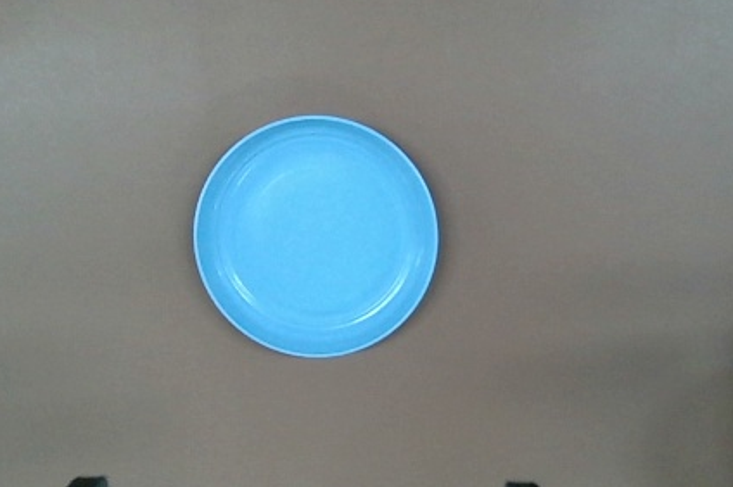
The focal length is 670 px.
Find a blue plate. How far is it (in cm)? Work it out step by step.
Pixel: (315, 218)
Endpoints: (194, 236), (438, 236)
Size in pixels = 438 - 194 = 244 px
Physical size: about 20.1 cm
Depth = focal length * physical size / size in pixels = 670 * 20.1 / 244 = 55.2 cm
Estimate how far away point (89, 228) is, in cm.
57.3
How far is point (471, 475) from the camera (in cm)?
60.4
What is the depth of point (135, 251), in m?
0.58
